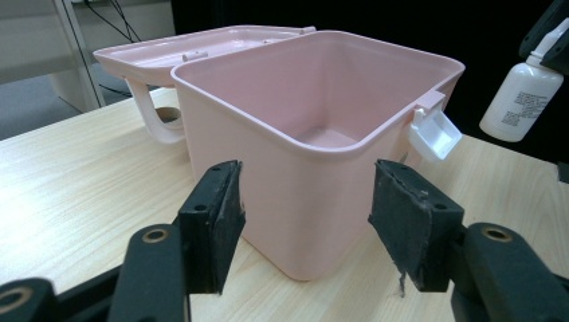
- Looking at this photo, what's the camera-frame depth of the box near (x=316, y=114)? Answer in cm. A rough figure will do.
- 39 cm
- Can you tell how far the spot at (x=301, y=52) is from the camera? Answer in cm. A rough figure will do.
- 32 cm
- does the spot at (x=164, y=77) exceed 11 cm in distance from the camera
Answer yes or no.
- yes
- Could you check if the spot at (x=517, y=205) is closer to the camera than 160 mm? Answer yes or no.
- no
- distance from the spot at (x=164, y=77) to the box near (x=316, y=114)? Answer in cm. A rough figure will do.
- 20 cm
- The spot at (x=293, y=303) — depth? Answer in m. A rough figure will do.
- 0.21 m
